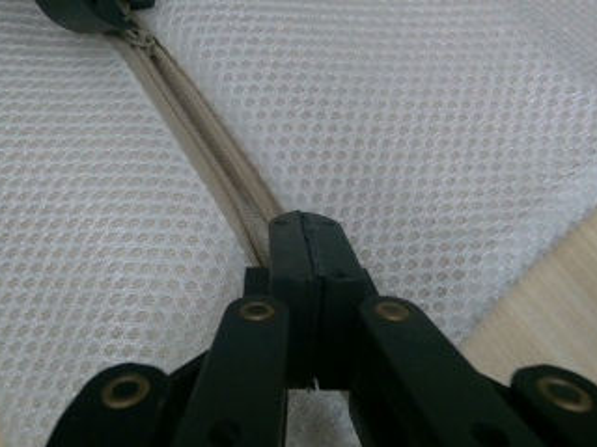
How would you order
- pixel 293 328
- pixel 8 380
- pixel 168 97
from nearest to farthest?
pixel 293 328
pixel 8 380
pixel 168 97

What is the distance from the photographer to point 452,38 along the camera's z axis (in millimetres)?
138

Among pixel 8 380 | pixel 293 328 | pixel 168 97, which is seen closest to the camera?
pixel 293 328

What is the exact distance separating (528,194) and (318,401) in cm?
8.6

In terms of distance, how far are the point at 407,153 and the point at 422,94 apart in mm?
22

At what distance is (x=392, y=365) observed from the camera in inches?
2.19

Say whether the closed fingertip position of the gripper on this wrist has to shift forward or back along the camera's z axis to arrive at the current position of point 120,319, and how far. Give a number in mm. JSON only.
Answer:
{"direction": "back", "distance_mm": 20}

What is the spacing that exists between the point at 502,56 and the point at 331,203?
8.2 centimetres

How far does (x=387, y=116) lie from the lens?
12.8 cm

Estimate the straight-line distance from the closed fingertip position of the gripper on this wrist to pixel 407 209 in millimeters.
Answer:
32

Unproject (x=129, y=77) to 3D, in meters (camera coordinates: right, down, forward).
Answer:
(-0.054, -0.047, 0.126)

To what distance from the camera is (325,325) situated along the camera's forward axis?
0.233 feet

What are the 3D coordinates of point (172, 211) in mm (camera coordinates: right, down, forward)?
(-32, -3, 101)

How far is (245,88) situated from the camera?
123 mm

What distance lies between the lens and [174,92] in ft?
0.397

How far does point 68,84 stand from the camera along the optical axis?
0.124 meters

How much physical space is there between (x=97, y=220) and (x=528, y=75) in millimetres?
140

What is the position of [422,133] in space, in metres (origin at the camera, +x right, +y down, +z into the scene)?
(0.038, -0.028, 0.128)

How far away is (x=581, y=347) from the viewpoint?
11.5 cm

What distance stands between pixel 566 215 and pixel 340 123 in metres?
0.071

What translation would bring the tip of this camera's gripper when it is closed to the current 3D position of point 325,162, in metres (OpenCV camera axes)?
(0.008, -0.023, 0.002)

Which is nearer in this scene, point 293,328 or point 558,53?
point 293,328

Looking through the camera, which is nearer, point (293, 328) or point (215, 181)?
point (293, 328)

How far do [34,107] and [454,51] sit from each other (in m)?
0.136

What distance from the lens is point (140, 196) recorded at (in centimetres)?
11.3

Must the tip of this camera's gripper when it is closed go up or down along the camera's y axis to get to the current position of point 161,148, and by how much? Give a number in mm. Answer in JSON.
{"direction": "up", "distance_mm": 27}

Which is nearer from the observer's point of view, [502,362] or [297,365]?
[297,365]
